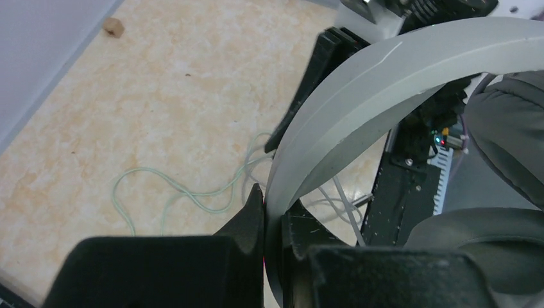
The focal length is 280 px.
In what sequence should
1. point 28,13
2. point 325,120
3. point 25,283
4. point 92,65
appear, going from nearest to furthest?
point 325,120 < point 25,283 < point 28,13 < point 92,65

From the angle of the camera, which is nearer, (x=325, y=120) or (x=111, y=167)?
(x=325, y=120)

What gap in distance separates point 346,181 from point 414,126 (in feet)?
0.57

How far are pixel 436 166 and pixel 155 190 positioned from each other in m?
0.55

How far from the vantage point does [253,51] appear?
0.64 metres

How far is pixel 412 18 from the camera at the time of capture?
250 mm

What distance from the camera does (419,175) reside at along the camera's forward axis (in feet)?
1.76

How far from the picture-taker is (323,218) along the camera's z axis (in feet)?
1.69

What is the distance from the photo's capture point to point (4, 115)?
0.55m

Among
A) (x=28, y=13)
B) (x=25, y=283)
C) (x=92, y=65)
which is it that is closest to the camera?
(x=25, y=283)

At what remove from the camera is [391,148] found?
558 millimetres

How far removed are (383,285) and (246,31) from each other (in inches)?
27.70

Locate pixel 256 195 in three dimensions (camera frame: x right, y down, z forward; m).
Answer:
(-0.008, 0.017, 0.114)

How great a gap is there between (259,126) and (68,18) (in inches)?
19.11

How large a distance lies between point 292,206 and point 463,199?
55.4 cm

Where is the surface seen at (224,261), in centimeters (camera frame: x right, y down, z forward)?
(-0.7, 1.4, 3.6)

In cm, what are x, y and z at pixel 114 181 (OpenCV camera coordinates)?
(-31.2, 5.4, 53.0)

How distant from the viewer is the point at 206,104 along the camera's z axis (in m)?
0.59

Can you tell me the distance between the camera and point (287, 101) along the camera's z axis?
598 mm

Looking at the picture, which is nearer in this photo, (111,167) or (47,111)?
(111,167)

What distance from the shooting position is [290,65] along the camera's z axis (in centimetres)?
62.9

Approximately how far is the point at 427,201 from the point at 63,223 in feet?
2.22

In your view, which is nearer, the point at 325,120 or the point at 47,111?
the point at 325,120
